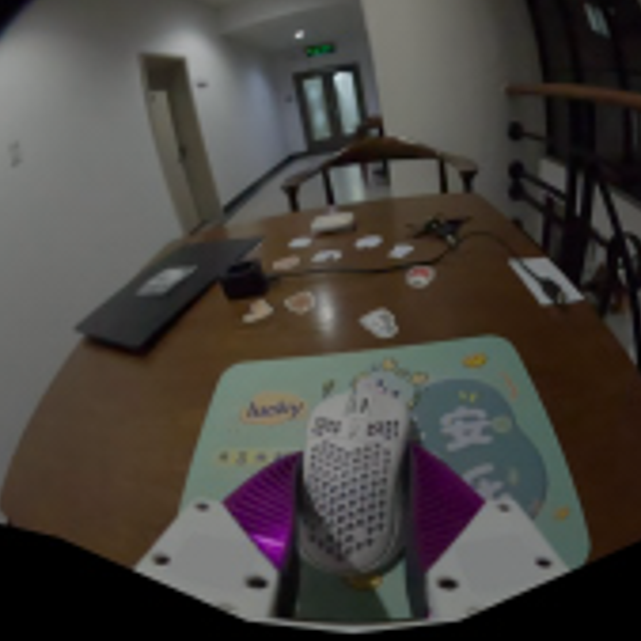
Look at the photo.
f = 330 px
> Estimate, in the real 3D scene, the distance from pixel column 244, row 172 to pixel column 438, row 108.
about 149.9in
> Estimate how far from the lens pixel column 210, row 586 is.
about 2.3in
> Please tell me the depth of pixel column 331, row 476 as seen from the camera.
about 5.3in
> Tell me the distance between the camera and pixel column 134, row 559.
about 6.1in
> Find the depth of pixel column 244, row 172.
about 173.4in
> distance from camera to pixel column 438, row 108?
about 46.2in
> Estimate the camera's range to pixel column 271, row 210.
about 140.8in
